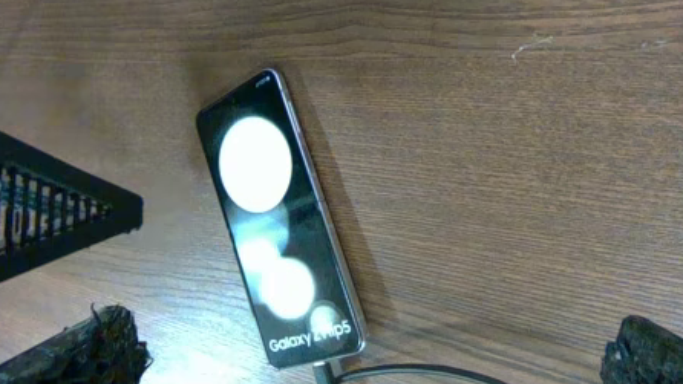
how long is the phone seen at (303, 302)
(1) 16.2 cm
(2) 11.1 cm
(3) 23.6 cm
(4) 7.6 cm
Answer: 1
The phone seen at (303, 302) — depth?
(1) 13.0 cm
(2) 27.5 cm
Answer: 2
